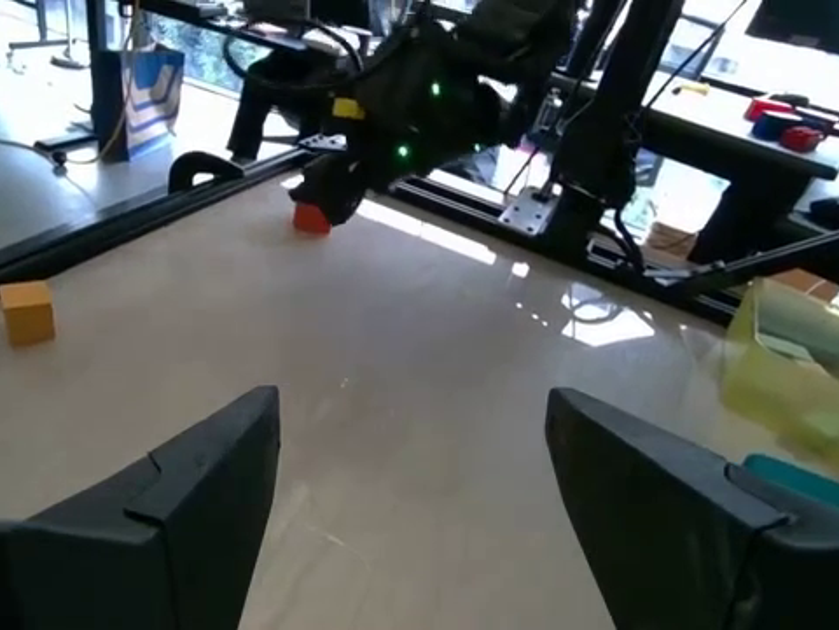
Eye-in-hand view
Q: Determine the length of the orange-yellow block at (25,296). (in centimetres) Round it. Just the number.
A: 4
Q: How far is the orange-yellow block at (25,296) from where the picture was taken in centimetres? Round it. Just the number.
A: 39
